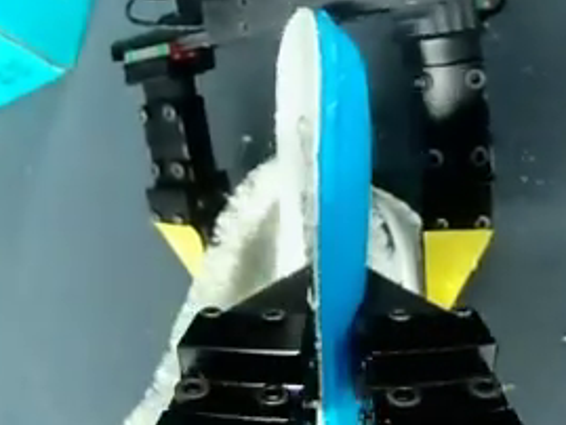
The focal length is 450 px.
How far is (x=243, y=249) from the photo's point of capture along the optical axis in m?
0.138

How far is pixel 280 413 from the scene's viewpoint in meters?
0.072

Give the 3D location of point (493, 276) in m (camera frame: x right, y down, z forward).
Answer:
(0.074, 0.026, 0.147)

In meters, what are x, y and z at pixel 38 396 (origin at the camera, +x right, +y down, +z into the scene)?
(-0.166, 0.134, 0.254)

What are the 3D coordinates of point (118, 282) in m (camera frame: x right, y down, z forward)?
(-0.088, 0.041, 0.228)

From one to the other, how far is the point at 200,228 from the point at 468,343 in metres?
0.103

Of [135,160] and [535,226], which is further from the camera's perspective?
[135,160]

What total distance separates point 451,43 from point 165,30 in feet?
0.316

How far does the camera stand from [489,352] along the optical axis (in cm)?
7.7

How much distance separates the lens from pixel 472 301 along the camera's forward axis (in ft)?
0.490

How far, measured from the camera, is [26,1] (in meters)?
0.241

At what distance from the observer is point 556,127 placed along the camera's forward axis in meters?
0.141

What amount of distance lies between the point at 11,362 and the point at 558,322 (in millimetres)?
334

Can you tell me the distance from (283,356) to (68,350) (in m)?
0.216

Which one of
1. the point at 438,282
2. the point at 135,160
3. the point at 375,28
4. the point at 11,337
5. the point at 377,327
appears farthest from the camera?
the point at 11,337

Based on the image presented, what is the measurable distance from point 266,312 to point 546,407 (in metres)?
0.116

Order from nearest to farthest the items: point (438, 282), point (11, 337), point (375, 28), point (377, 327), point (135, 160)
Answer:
1. point (377, 327)
2. point (438, 282)
3. point (375, 28)
4. point (135, 160)
5. point (11, 337)

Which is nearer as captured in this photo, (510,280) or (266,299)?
(266,299)

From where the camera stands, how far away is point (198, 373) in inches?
3.19

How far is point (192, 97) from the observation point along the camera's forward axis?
0.154 meters

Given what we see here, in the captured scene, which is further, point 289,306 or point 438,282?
point 438,282

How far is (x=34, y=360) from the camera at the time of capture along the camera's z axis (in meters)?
0.259
